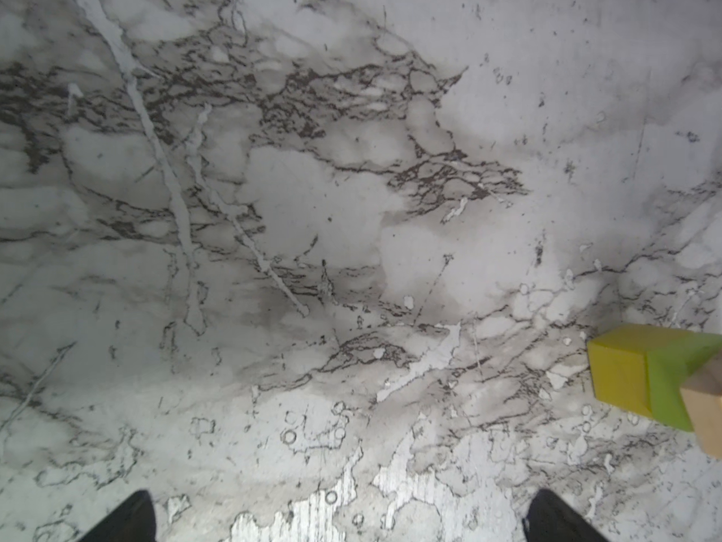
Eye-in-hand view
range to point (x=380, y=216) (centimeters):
15.9
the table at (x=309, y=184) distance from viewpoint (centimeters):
14.9
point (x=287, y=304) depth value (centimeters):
14.6
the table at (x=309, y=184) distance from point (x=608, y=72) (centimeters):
16.0
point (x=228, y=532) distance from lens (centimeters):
13.7
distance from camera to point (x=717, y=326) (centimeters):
22.7
